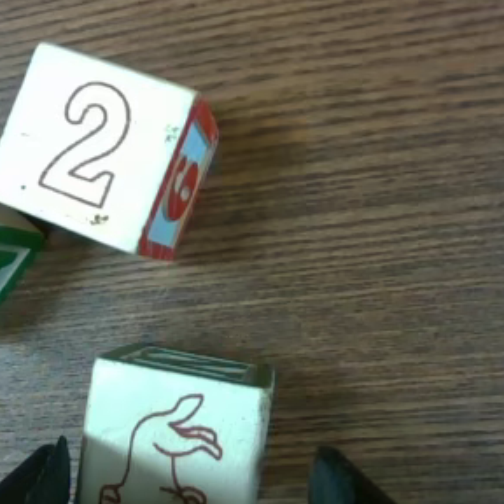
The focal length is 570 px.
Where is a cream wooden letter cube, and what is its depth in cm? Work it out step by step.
Pixel: (181, 405)
Edge pixels: (83, 442), (257, 471)
Apparent span = √((257 - 83)² + (471 - 442)²) = 176 px
True span ≈ 2.8 cm
Distance = focal length × true span / apparent span = 570 × 2.8 / 176 = 9.1 cm
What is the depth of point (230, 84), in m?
0.122
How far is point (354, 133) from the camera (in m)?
0.117
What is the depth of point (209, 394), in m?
0.089
